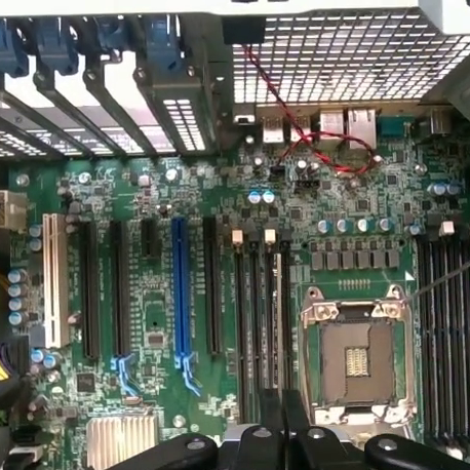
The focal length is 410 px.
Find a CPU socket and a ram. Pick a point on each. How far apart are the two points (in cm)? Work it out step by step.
CPU socket: pixel (357, 359), depth ≈ 27.1 cm
Ram: pixel (280, 328), depth ≈ 26.9 cm
Gap in the image plane ≈ 5.6 cm
Depth gap = 27.1 - 26.9 = 0.2 cm
Straight-line distance = √(gap in the image plane² + depth gap²) = √(5.6² + 0.2²) = 5.6 cm
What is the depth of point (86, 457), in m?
0.27
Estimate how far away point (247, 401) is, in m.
0.27
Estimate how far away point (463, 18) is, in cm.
14.0
